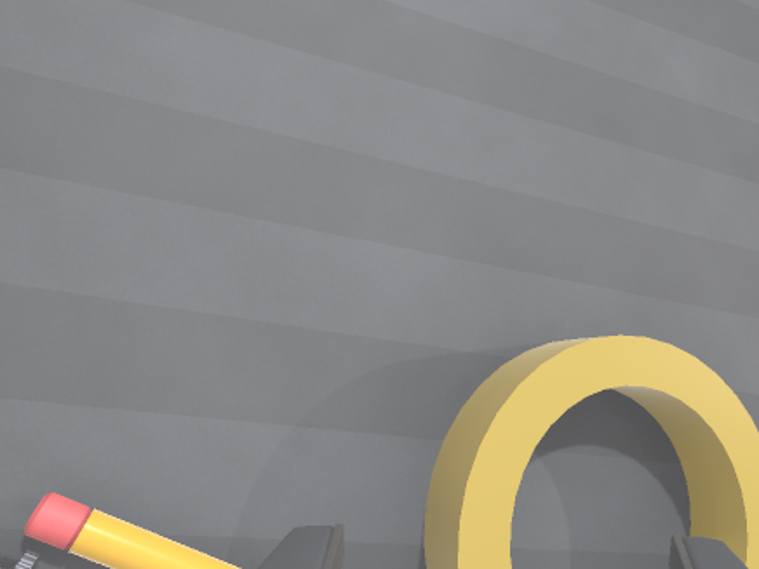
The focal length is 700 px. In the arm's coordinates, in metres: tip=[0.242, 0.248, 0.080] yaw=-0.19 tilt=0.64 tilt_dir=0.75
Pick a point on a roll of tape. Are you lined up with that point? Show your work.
Roll of tape: at (500, 456)
Going straight down, the gripper lands at: (362, 473)
Error right in the image ≈ 0.028 m
Error up in the image ≈ 0.006 m
Image right, in the arm's axes = (cos(yaw), sin(yaw)) = (cos(-0.19), sin(-0.19)) = (0.982, -0.189)
Image up, in the arm's axes = (-sin(yaw), cos(yaw)) = (0.189, 0.982)
Move = error right * image right + error up * image up = 0.028 * (0.982, -0.189) + 0.006 * (0.189, 0.982) = (0.029, 0.001) m
Target = tip + move = (0.242, 0.248) + (0.029, 0.001) = (0.271, 0.249) m
Distance to move = sqrt(0.029^2 + 0.001^2) = 0.029 m
Lined up (within 0.02 m)? 0.029 >= 0.02, so no
